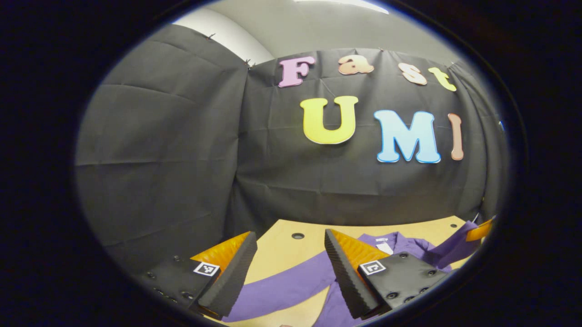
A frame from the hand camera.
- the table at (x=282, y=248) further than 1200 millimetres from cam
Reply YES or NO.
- NO.
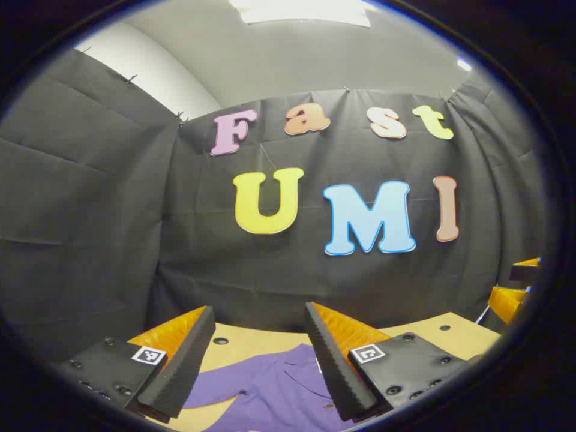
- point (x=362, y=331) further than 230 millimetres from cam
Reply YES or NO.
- NO.
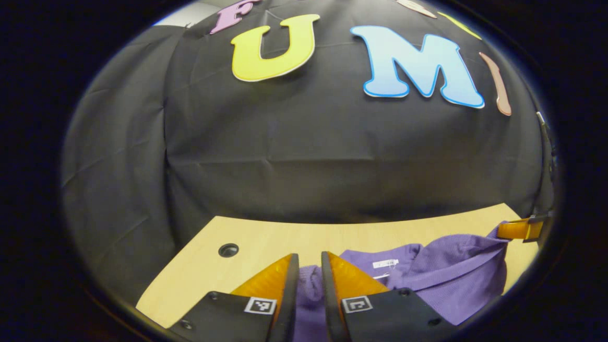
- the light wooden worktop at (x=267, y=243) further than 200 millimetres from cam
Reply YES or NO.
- YES.
